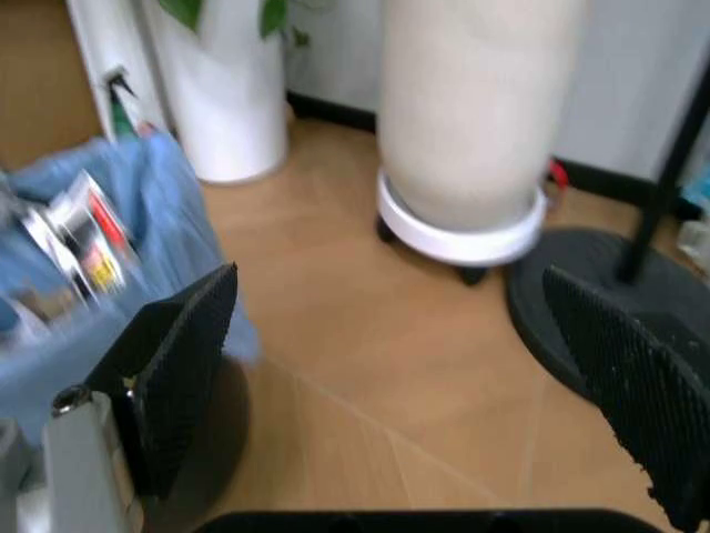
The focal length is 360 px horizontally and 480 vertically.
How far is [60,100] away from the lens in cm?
123.4

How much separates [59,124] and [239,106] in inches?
29.34

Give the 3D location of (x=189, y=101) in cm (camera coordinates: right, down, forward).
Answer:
(-46.6, -35.4, 101.6)

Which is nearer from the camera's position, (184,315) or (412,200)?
(184,315)

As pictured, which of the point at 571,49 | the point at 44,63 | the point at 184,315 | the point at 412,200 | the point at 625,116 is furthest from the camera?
the point at 44,63

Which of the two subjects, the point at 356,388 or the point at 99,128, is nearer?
the point at 356,388

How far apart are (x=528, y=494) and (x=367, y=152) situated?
93.4cm

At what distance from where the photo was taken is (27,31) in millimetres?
1120

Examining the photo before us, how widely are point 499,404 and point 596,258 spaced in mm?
369

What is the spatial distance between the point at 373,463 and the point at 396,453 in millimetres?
40

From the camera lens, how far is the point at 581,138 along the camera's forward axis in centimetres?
102.7

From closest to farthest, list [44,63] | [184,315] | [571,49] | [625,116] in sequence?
1. [184,315]
2. [571,49]
3. [625,116]
4. [44,63]

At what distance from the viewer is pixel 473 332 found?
0.731 meters

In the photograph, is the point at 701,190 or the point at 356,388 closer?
the point at 356,388

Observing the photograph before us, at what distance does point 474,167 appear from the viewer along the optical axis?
673mm

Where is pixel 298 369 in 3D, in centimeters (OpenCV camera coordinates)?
(-10.1, 14.4, 68.1)

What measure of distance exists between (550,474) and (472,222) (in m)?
0.372

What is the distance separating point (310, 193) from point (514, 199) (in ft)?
1.916

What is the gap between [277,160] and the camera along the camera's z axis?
119.0 cm

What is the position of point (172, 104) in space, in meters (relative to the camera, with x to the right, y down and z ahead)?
(-0.545, -0.369, 1.078)

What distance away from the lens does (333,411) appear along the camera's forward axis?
62.4 cm

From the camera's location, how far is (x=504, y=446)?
0.576 m

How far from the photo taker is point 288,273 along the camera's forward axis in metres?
0.857
